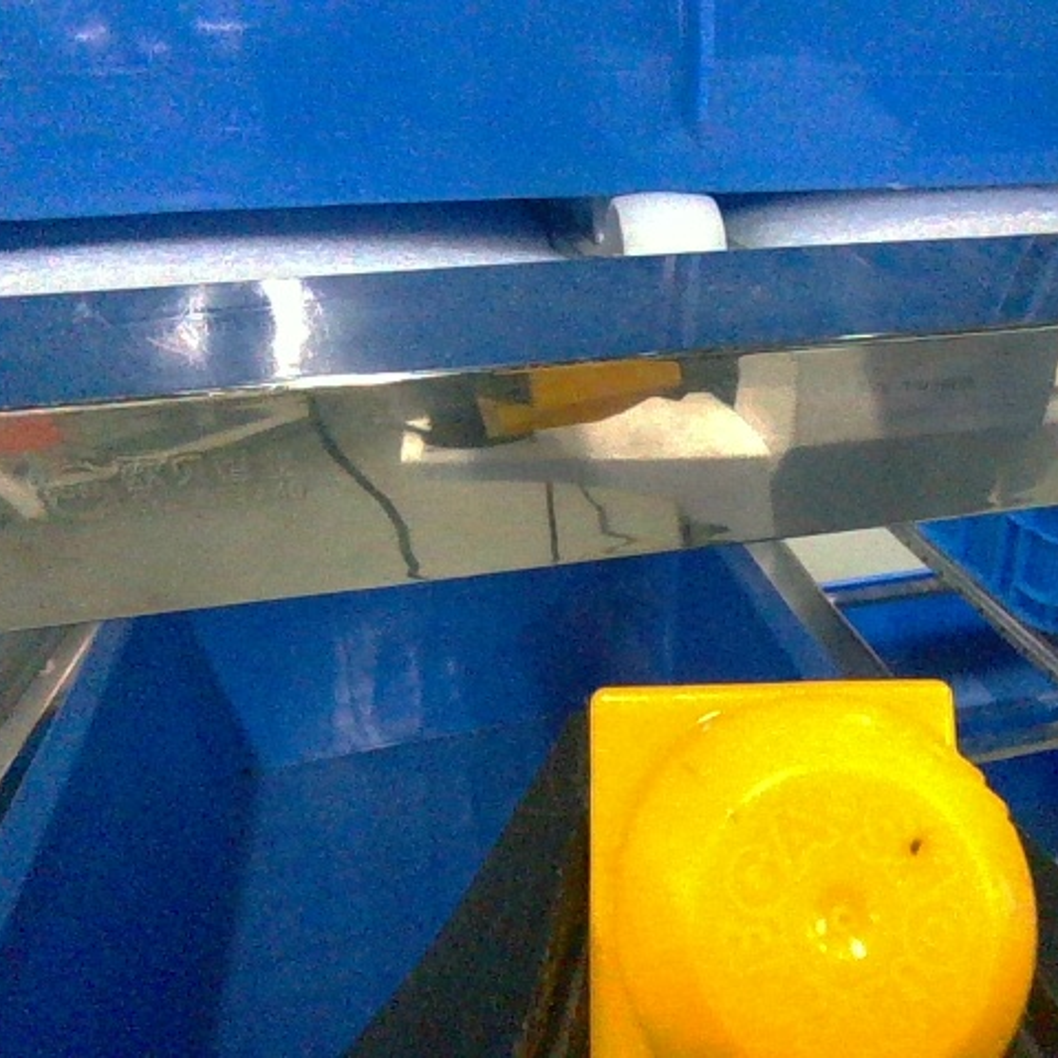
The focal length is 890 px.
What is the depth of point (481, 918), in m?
0.065
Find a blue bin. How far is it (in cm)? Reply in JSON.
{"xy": [265, 838], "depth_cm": 56.1}
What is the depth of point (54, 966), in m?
0.330
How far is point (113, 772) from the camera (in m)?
0.411
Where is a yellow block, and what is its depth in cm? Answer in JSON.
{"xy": [814, 871], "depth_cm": 6.1}
